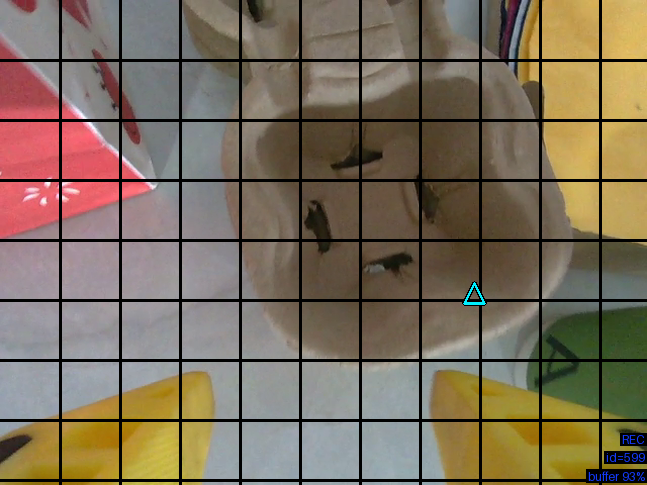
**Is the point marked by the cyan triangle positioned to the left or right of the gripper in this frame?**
right

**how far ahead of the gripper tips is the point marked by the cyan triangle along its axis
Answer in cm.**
4.0 cm

